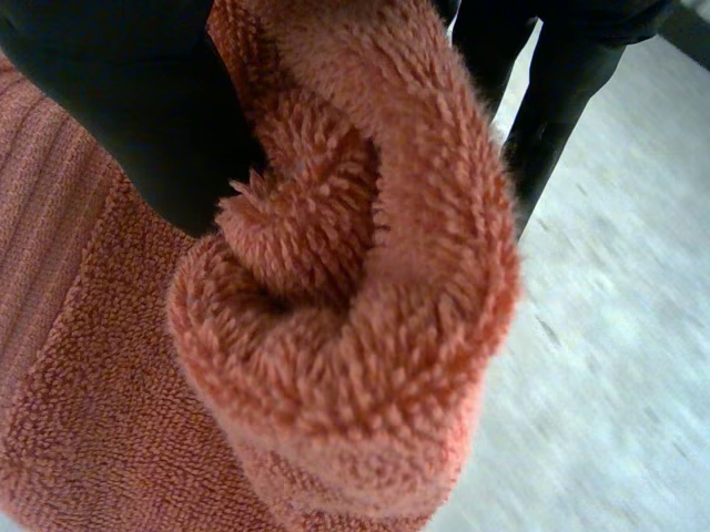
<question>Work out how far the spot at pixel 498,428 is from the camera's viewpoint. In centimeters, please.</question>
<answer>53.4 cm</answer>
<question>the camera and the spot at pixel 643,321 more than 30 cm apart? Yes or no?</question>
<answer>yes</answer>
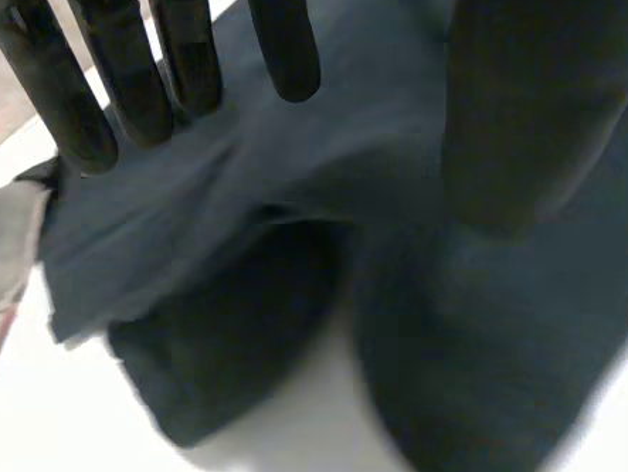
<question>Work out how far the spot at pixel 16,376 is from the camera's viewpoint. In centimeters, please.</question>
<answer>29.7 cm</answer>
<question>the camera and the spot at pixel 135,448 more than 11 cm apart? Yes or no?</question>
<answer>yes</answer>
